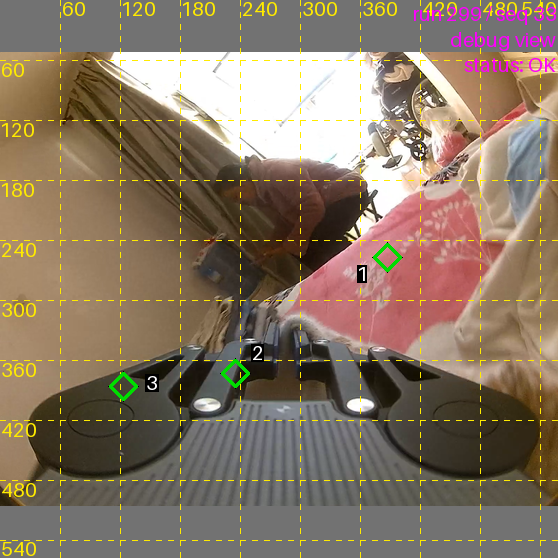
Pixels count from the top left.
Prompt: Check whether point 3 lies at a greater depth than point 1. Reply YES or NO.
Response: NO.

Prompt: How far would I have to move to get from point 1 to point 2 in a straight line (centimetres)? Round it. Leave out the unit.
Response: 40

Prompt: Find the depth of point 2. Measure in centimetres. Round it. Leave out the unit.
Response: 7

